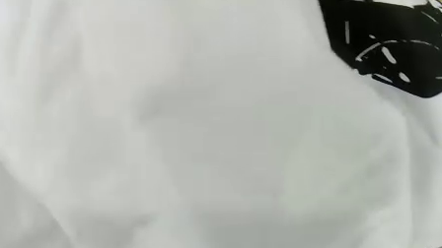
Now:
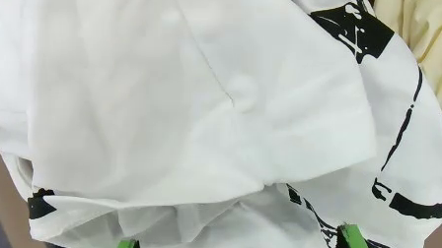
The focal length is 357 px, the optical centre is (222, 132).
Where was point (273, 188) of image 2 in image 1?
hidden
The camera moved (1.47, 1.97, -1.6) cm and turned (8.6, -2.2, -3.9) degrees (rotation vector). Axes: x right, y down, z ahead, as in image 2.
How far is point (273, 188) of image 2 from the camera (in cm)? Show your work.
Same point in image 1: hidden, so can't triangulate
Depth by eye ≈ 19.6 cm
